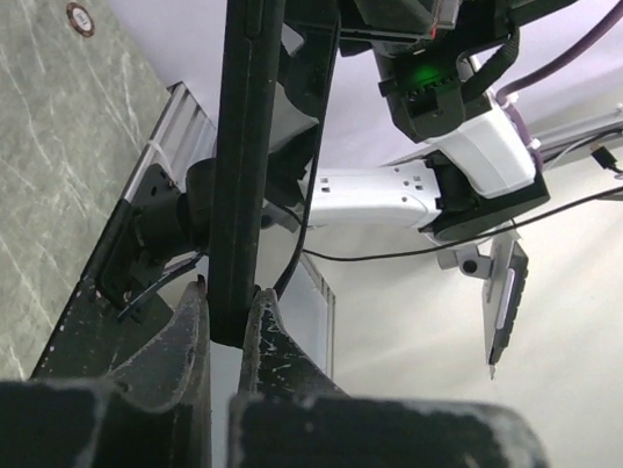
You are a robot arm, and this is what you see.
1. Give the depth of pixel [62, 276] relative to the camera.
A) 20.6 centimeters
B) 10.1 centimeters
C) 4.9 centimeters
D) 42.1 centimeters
D
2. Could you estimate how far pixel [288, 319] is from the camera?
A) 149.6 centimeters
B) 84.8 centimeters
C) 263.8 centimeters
B
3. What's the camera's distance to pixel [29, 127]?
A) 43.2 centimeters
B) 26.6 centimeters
A
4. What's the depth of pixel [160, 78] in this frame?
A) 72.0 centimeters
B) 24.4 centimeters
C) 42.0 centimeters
A
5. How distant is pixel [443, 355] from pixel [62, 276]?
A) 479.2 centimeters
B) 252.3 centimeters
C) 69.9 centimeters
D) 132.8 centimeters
D
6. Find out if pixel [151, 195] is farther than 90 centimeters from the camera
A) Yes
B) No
B
